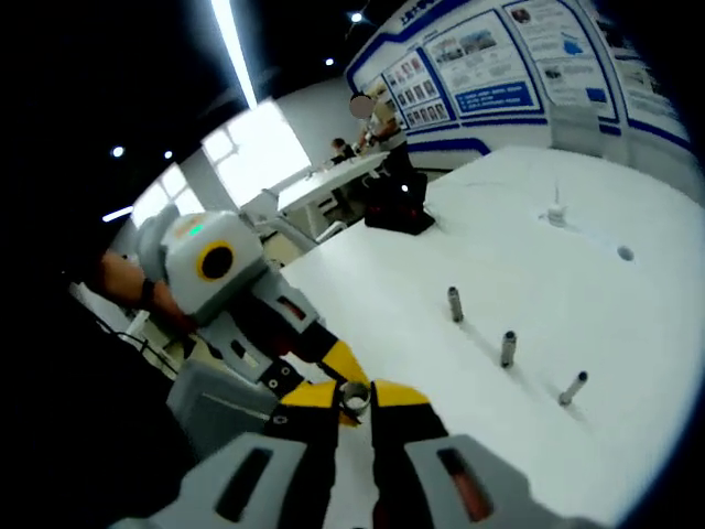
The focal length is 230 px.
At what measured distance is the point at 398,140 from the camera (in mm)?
2180

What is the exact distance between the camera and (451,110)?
6.920 feet

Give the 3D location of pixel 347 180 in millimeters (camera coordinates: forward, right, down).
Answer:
(1918, -75, -816)

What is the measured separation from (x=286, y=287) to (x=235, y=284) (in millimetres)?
40

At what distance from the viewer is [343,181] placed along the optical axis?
1.91 m

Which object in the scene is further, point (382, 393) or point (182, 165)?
point (182, 165)

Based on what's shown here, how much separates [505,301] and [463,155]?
2980mm

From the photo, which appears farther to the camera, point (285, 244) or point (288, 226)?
point (285, 244)

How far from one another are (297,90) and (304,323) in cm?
485.0

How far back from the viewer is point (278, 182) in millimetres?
3944

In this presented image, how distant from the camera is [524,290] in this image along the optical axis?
0.27 meters

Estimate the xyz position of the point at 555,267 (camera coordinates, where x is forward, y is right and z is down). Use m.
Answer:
(0.264, 0.314, -0.009)

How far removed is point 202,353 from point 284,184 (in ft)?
10.61

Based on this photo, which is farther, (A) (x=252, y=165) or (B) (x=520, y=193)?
(A) (x=252, y=165)

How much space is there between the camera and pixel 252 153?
3.58 meters

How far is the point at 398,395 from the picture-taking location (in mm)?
83

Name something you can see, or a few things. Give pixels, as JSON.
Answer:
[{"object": "ceiling strip light", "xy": [230, 44]}]

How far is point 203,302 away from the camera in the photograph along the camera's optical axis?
5.02 inches
